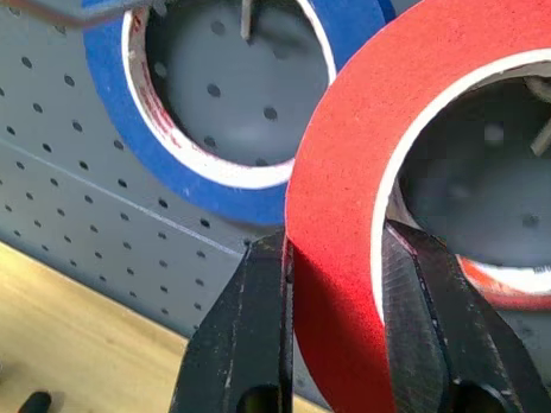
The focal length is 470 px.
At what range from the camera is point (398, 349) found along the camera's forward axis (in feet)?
0.256

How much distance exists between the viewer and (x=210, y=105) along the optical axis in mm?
172

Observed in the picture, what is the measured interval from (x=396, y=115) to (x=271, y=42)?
67 millimetres

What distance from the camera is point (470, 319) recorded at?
6.6cm

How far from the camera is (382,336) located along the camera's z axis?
0.091m

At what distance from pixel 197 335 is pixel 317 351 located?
33mm

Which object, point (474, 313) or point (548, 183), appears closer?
point (474, 313)

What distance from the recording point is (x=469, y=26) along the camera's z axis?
90 mm

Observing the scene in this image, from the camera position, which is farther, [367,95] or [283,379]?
[367,95]

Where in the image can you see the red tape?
(486, 86)

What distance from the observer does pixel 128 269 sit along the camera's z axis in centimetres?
29.0

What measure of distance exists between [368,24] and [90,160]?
0.538 ft

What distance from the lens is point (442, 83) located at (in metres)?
0.092

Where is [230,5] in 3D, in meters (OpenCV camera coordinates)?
(-0.013, -0.061, 0.144)

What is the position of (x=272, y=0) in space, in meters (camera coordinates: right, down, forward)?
(-0.001, -0.060, 0.137)

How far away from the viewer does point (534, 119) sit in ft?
0.397

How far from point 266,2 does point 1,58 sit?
0.150 meters

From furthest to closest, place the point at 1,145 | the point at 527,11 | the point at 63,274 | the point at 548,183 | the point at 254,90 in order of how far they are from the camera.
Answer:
1. the point at 63,274
2. the point at 1,145
3. the point at 254,90
4. the point at 548,183
5. the point at 527,11
